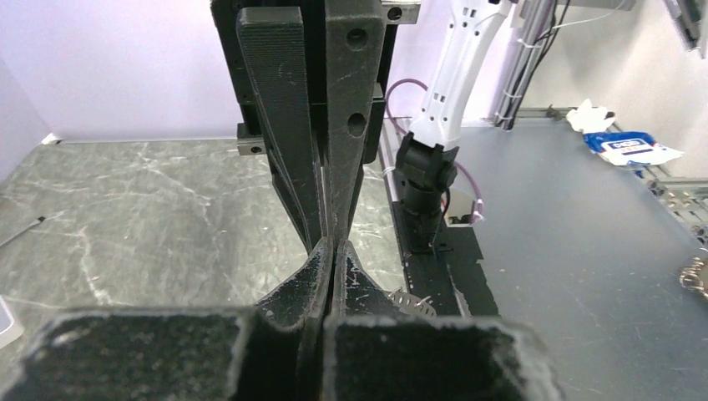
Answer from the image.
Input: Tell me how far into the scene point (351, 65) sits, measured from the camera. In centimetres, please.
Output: 13.3 cm
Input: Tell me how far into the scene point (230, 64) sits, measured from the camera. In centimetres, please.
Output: 14.4 cm
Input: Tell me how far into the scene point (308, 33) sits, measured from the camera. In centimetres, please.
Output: 13.2 cm
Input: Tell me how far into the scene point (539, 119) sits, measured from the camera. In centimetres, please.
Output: 86.0 cm
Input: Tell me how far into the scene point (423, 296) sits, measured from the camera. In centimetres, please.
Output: 50.9 cm
